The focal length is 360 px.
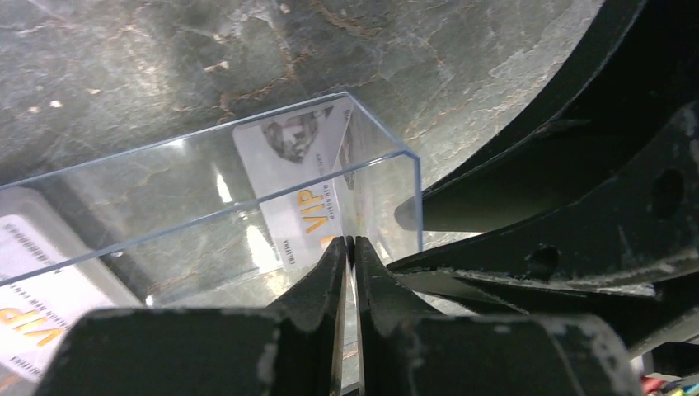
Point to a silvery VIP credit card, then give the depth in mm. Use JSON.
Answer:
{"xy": [297, 177], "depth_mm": 164}

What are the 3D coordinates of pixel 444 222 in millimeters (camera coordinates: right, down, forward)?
(38, 10, 152)

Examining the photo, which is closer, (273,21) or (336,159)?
(273,21)

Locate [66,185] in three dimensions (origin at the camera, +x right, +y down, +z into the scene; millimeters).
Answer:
(-118, -6, 145)

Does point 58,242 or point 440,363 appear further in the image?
point 58,242

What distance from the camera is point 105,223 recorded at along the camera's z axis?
15.9cm

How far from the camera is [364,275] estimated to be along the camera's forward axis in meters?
0.100

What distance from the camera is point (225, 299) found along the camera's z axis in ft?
0.689

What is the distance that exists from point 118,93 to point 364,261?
0.111m

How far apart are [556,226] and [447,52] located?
112mm

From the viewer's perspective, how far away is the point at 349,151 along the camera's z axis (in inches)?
6.11

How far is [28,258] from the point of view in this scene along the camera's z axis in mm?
132

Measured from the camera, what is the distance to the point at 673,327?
70 mm

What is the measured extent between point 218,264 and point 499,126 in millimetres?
174

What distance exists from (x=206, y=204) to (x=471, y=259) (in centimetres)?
12.4

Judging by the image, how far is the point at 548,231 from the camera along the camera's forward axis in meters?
0.083

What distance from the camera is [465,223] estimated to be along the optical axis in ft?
0.487

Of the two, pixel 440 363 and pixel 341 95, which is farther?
pixel 341 95
